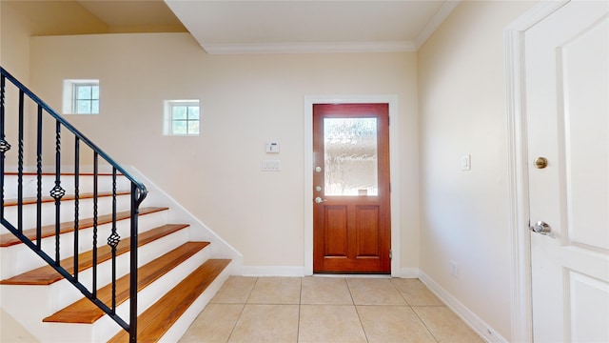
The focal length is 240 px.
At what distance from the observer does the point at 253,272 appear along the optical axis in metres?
2.69

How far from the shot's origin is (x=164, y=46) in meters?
2.81

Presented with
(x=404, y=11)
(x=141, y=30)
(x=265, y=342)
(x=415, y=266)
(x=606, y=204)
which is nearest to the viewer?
(x=606, y=204)

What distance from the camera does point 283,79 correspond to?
2752 mm

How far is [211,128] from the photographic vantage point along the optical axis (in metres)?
2.77

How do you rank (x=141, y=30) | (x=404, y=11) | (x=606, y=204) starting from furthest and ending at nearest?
1. (x=141, y=30)
2. (x=404, y=11)
3. (x=606, y=204)

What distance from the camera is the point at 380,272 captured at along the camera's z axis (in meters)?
2.68

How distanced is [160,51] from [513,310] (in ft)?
13.2

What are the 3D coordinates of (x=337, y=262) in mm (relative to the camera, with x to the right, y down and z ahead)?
(377, 1043, 2699)

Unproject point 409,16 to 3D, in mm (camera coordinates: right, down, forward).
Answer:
(1007, -1480, 2252)

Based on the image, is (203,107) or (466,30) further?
(203,107)

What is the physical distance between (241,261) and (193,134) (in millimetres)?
1581

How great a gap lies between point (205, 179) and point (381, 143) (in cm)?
210

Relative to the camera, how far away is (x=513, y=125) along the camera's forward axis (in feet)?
4.77

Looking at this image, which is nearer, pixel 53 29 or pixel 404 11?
pixel 404 11

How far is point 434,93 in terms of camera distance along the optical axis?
7.73 ft

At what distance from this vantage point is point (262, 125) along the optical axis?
2750mm

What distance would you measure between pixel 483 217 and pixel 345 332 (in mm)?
1306

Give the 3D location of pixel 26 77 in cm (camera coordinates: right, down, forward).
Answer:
(-331, -111, 279)

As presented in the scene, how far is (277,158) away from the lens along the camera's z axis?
9.00 feet

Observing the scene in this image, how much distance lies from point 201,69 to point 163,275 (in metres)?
2.24

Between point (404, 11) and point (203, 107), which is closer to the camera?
point (404, 11)

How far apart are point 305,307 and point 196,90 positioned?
2602mm
